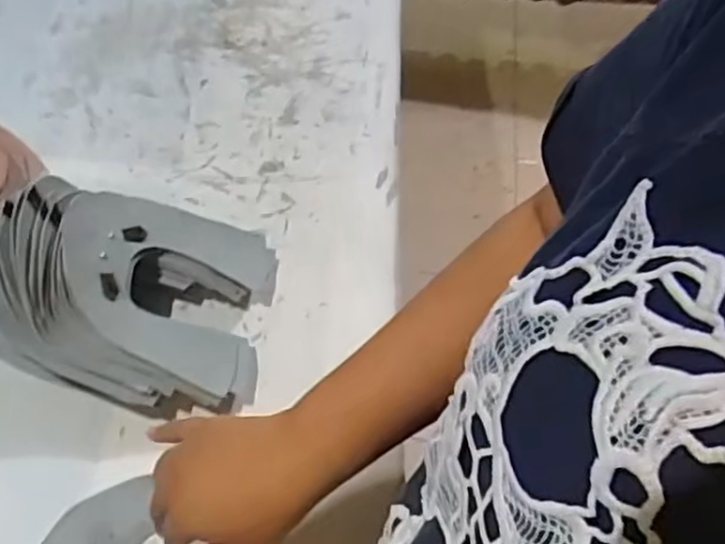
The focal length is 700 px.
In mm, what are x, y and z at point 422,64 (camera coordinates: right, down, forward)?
(155, -585, 2022)

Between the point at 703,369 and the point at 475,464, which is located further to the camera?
the point at 475,464

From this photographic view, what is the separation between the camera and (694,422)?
0.180 metres

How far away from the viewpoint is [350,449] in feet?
1.239

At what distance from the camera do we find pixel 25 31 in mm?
778

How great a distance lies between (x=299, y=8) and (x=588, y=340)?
2.401 ft

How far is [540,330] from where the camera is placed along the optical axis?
225mm

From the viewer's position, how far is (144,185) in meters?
0.637

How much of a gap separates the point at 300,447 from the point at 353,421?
32 millimetres

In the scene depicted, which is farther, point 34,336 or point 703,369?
point 34,336

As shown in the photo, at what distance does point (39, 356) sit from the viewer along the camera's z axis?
46.3 cm

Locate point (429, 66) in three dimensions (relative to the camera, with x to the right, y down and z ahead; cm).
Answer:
(17.4, -58.2, 203.4)

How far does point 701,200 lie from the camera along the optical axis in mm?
201

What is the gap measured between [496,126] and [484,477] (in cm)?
176.9

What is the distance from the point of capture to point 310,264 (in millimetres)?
601

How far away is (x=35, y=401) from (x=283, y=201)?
280mm

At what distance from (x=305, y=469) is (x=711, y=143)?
253 mm

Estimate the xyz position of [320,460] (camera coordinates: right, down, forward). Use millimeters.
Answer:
(-25, 102, 374)

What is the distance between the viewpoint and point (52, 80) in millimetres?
722

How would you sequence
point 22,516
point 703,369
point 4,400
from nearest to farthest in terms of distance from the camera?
point 703,369, point 22,516, point 4,400

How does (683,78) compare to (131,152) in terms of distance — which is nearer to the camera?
(683,78)

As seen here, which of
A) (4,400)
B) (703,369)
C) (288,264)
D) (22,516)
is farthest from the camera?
(288,264)
